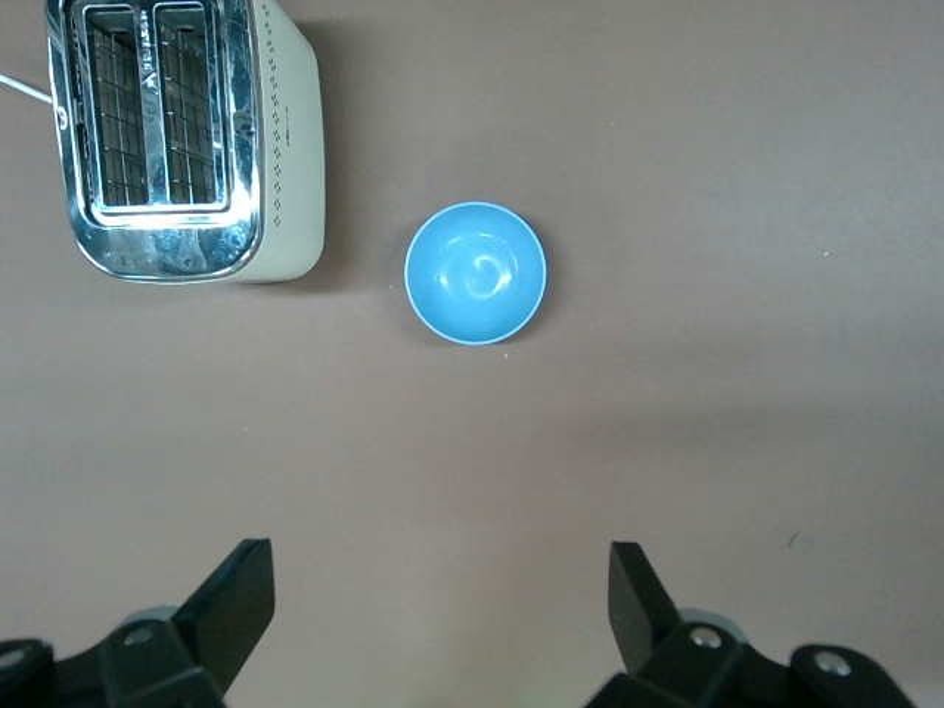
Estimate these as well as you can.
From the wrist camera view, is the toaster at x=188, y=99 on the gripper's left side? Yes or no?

yes

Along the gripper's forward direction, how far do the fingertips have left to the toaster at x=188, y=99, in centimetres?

30.1 centimetres

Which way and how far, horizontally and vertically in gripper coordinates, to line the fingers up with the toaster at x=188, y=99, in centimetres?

left: 21.6 centimetres / up: 24.1 centimetres

